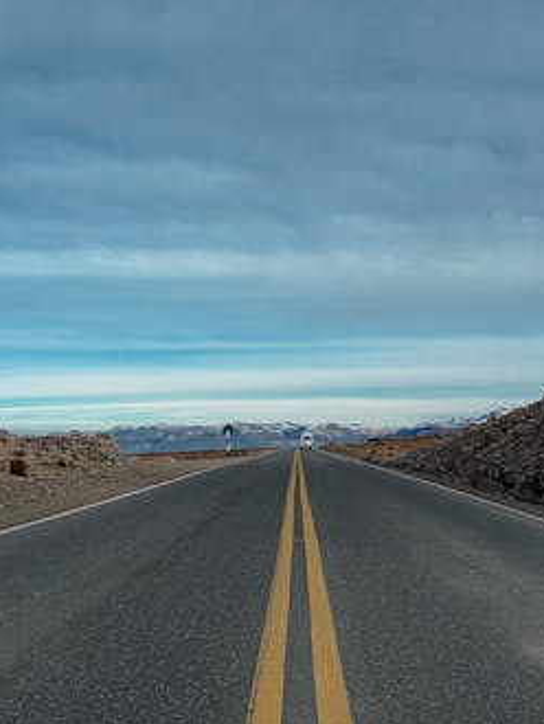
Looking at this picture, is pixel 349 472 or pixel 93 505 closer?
pixel 93 505

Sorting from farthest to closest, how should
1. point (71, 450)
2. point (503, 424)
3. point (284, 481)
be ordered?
point (71, 450)
point (503, 424)
point (284, 481)

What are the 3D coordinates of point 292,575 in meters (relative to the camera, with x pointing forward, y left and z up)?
(8.14, -0.22, -2.22)

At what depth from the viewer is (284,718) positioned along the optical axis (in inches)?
160

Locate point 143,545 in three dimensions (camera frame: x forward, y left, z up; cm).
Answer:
(1040, 166, -242)

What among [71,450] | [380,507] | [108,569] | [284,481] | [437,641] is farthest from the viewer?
[71,450]

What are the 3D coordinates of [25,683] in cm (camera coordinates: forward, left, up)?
(470, 145, -190)

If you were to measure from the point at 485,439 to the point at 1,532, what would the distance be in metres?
21.7

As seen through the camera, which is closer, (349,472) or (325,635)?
(325,635)

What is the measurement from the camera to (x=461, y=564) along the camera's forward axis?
352 inches

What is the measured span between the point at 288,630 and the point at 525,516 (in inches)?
411

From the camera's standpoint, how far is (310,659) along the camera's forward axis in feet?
17.0

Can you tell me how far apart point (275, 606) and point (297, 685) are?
207 centimetres

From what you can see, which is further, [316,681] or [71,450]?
[71,450]

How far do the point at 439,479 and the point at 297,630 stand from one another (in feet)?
80.6

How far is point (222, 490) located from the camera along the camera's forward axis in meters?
21.1

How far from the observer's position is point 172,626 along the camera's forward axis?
6.01 metres

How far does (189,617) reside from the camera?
20.6ft

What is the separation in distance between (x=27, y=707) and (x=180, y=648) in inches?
51.5

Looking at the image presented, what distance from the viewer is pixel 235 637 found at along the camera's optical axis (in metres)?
5.69

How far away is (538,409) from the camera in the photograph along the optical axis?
27.7m

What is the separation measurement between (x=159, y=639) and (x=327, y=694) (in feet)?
5.27

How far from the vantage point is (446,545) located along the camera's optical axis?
34.5 ft
